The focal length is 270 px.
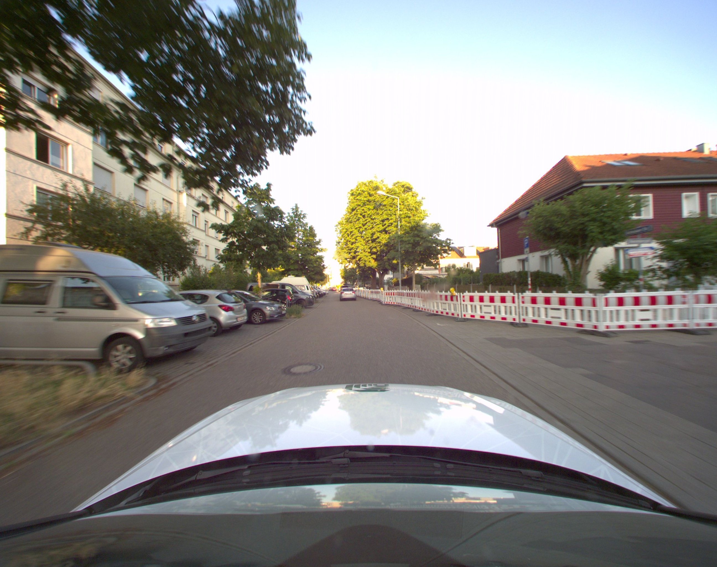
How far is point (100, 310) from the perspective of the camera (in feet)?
16.6

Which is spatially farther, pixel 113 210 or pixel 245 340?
pixel 113 210

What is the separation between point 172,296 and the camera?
611cm

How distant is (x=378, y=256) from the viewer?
36.4 m

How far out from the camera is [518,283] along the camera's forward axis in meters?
16.4

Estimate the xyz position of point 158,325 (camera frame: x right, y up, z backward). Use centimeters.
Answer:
(-393, -83, -513)

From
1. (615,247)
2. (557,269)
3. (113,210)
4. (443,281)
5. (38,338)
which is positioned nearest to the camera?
(38,338)

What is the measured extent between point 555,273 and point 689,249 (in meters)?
4.41

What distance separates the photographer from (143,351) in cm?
510

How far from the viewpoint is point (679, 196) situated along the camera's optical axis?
13.2 metres

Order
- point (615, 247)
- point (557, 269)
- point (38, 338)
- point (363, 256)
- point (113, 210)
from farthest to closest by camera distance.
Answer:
point (363, 256)
point (557, 269)
point (615, 247)
point (113, 210)
point (38, 338)

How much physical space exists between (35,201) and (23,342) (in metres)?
11.1

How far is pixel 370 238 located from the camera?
34.7 m

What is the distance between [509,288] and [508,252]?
4.30 meters

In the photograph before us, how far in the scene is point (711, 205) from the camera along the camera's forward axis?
13372 millimetres

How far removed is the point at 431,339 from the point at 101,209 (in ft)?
52.4

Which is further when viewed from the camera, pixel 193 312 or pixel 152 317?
pixel 193 312

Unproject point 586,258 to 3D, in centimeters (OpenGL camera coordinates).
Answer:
(945, 98, -1139)

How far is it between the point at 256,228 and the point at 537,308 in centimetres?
1463

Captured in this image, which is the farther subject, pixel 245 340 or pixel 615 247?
pixel 615 247

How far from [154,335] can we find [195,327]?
0.81 m

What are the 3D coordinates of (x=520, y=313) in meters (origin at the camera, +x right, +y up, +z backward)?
(6.62, -1.32, -11.33)

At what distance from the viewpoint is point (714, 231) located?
943 cm
